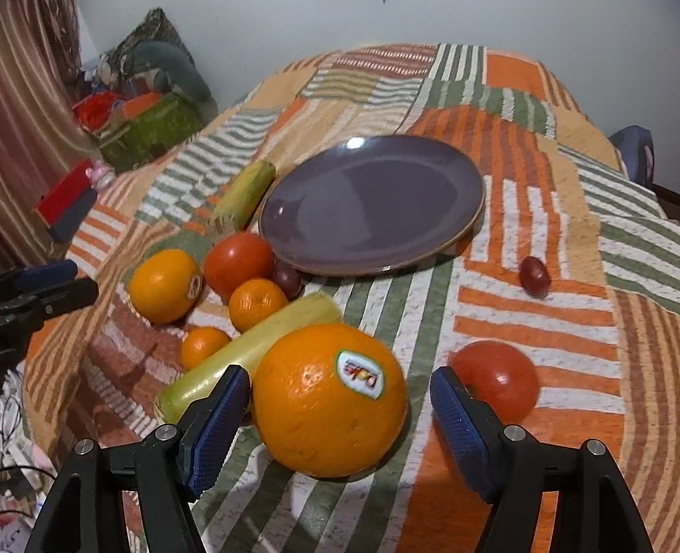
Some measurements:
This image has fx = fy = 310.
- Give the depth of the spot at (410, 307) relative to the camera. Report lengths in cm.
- 17.7 cm
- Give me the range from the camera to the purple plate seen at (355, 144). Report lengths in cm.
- 30.7 cm
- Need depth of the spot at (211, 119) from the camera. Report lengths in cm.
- 147.4 cm
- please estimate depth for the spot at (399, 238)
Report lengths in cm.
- 21.8 cm
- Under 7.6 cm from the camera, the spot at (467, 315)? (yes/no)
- No
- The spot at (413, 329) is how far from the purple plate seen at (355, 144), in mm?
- 224 mm
